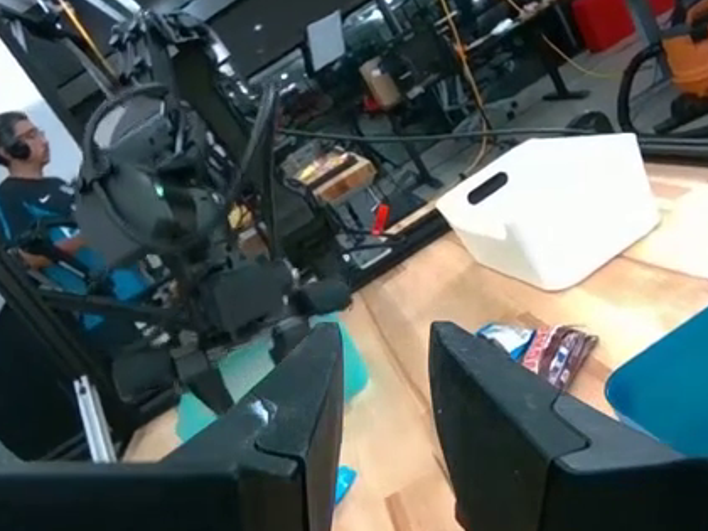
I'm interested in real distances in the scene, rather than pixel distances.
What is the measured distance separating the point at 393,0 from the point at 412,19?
205 mm

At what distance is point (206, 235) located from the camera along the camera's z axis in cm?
39.4

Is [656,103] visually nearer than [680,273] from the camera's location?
No

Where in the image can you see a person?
(14, 159)

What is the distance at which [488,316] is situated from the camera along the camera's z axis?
0.513 metres

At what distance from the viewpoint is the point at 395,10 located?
4.349 meters

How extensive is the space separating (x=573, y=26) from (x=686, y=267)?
16.684ft

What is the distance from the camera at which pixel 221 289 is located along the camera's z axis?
0.365 metres

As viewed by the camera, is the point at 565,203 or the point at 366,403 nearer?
the point at 565,203

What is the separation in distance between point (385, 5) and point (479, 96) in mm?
1056

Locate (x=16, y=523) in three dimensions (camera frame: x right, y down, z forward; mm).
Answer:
(-22, 17, 36)

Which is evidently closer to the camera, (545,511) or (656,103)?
(545,511)

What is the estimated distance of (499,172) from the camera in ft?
2.092

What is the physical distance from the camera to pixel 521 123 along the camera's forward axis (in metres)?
4.225

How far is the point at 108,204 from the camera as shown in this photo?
34.5 cm

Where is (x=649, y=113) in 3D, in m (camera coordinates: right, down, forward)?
(1.780, -0.914, 3.297)

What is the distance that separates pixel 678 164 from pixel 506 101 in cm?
440.5

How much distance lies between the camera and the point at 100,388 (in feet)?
2.471
